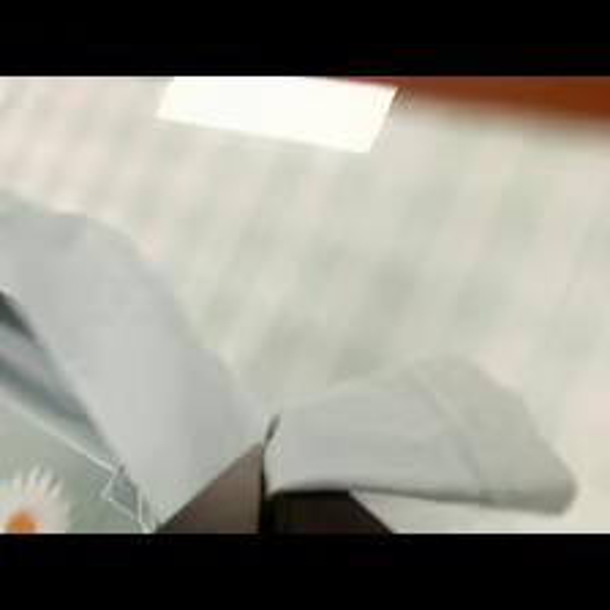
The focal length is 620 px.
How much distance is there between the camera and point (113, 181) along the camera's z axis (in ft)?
2.339

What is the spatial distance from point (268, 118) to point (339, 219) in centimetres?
15.2

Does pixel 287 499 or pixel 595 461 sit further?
pixel 595 461

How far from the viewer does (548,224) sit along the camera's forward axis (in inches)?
19.60

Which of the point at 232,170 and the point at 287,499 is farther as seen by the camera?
the point at 232,170

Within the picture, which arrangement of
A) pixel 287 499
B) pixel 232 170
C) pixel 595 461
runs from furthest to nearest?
pixel 232 170, pixel 595 461, pixel 287 499

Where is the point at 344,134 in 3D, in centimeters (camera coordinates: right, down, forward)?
(7.6, -19.5, 59.7)

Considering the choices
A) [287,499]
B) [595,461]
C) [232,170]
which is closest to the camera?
[287,499]

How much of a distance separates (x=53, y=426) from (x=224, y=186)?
307 mm

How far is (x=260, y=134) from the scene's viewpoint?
2.126 ft

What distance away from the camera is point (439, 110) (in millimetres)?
575

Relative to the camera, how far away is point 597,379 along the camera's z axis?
1.530ft

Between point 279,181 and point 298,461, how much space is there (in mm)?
494

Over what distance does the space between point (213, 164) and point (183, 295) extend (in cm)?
14.7

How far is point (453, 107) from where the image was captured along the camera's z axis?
1.875 feet

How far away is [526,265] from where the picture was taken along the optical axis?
19.70 inches

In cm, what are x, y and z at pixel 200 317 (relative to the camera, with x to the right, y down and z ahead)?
(-6.3, -2.1, 60.9)

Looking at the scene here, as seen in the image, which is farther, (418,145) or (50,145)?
(50,145)

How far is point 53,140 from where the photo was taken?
777mm

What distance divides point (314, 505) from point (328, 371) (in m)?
0.402

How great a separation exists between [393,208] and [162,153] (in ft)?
0.920

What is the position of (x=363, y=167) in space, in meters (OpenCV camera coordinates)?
(0.092, -0.160, 0.581)

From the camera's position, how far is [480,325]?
50.8cm
